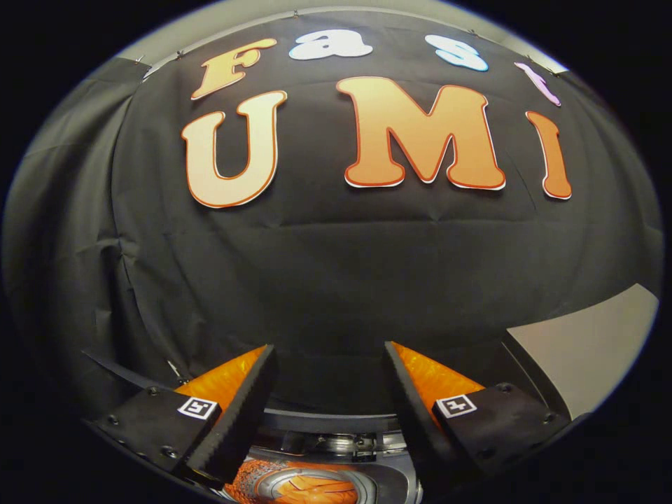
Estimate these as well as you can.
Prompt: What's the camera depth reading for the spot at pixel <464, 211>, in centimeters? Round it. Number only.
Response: 41

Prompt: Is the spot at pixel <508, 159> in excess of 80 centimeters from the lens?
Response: no

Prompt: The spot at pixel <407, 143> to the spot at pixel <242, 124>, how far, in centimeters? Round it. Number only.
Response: 38

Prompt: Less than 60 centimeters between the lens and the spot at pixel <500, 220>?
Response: yes

